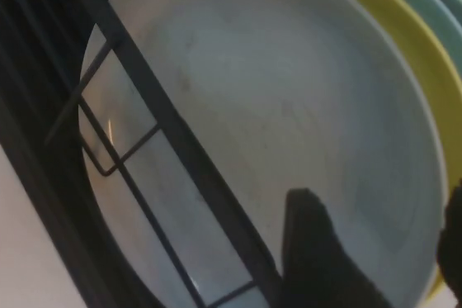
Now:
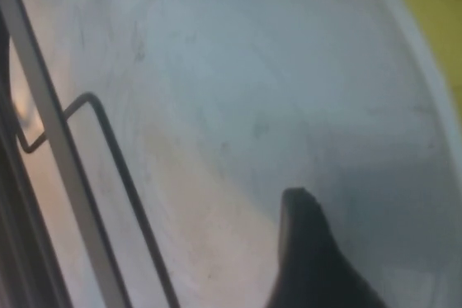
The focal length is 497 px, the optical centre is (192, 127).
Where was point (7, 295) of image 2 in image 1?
[100, 290]
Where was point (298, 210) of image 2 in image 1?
on the gripper
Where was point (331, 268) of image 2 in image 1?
on the gripper
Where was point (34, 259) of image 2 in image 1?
[116, 258]
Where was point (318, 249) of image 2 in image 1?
on the gripper
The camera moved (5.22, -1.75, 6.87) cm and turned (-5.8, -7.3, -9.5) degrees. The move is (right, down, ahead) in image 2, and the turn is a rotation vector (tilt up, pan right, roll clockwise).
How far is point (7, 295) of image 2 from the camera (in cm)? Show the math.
Same point in image 1: (100, 290)
Lens distortion: small
Corrected for the turn = (100, 290) rotated by (5.8, 7.3, 9.5) degrees = (145, 222)
Shift in x = 145 - 7 = 138 px
Pixels from centre = 145 - 192 = -47 px
Depth = (focal length × move right - pixels from centre × move ahead) / shift = (497 × 5.22 - (-47) × 6.87) / 138 = (2594.34 - (-322.89)) / 138 = 2917.23 / 138 = 21.1 cm
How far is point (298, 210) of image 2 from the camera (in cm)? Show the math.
Same point in image 1: it moves with the camera, so can't triangulate
Depth by eye ≈ 10.0 cm
